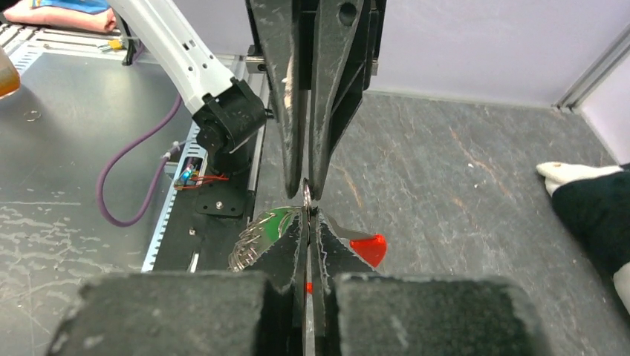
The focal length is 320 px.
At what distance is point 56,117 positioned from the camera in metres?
0.546

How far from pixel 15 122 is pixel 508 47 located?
3.109ft

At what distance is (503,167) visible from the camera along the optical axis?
59.4cm

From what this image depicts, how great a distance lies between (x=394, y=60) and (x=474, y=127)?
22.7cm

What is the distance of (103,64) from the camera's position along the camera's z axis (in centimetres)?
64.4

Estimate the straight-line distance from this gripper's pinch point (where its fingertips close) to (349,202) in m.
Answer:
0.367

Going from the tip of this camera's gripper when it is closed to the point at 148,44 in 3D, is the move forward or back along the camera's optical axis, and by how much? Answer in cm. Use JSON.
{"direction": "forward", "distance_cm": 23.1}

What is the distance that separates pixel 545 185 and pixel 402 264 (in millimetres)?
324

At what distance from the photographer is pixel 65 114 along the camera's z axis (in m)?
0.553

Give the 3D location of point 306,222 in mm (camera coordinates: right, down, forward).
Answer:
(-3, 17, 123)

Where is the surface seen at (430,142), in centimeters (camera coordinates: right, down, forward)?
(22.5, -7.0, 61.5)

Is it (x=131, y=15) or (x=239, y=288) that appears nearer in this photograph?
(x=239, y=288)

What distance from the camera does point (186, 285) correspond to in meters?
0.033

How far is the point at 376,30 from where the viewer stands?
164 millimetres

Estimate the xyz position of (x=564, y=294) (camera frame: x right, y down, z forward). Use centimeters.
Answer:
(36.0, 16.5, 45.5)

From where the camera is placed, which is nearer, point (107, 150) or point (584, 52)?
point (107, 150)

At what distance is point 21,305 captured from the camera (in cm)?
37.1

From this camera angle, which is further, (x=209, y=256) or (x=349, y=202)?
(x=349, y=202)

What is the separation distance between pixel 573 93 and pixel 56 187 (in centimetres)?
106.4

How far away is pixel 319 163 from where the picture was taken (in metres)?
0.145

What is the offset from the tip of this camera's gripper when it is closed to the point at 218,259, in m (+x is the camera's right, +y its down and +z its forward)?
(-0.126, 0.091, 0.280)

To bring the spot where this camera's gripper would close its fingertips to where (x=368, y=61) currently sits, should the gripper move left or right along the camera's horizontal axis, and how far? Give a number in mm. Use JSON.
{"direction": "right", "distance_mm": 31}

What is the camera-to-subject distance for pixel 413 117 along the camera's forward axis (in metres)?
0.654

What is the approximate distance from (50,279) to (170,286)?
0.485 metres

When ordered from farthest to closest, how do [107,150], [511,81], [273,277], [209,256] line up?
1. [511,81]
2. [107,150]
3. [209,256]
4. [273,277]

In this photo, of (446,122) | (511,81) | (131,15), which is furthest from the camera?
(511,81)

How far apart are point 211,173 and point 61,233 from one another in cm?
21.1
